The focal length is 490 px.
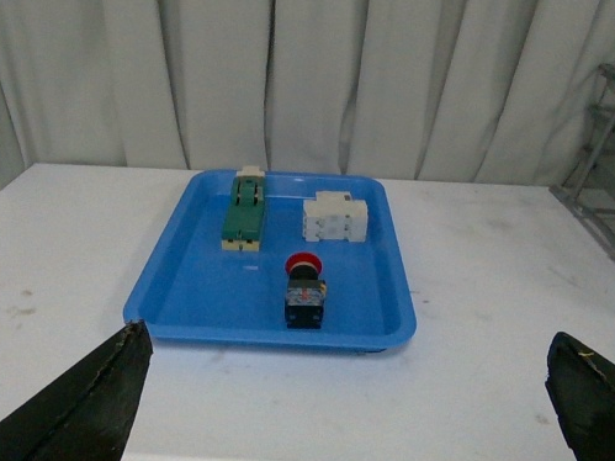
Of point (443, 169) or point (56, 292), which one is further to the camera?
point (443, 169)

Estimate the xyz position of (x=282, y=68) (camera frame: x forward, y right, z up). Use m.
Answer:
(0.635, -0.032, 0.210)

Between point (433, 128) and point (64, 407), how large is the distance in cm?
67.8

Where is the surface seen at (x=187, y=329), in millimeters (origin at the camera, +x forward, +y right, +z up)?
(417, -102, -84)

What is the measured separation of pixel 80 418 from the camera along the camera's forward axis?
0.243 ft

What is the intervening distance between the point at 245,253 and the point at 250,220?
0.039m

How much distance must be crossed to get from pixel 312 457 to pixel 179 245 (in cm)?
28.2

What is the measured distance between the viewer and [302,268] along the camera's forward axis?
495 mm

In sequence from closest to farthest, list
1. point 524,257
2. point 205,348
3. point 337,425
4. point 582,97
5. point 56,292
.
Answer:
1. point 337,425
2. point 205,348
3. point 56,292
4. point 524,257
5. point 582,97

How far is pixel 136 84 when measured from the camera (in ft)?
2.133

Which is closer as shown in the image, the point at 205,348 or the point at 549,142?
the point at 205,348

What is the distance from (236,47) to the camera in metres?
0.624

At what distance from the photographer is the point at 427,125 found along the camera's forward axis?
69.8cm

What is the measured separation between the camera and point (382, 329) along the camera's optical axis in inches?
18.48

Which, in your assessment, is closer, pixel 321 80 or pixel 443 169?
pixel 321 80

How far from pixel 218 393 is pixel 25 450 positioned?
1.164ft

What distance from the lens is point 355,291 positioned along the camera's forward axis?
1.701 feet

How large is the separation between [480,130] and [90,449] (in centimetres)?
69.9

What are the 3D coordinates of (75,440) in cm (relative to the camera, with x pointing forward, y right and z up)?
(7.3, -3.5, -3.2)

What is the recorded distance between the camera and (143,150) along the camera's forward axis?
28.03 inches

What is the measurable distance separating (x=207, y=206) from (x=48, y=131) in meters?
0.271

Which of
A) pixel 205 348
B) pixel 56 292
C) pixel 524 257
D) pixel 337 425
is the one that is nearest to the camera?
pixel 337 425

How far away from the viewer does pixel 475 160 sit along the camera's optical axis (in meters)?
0.723
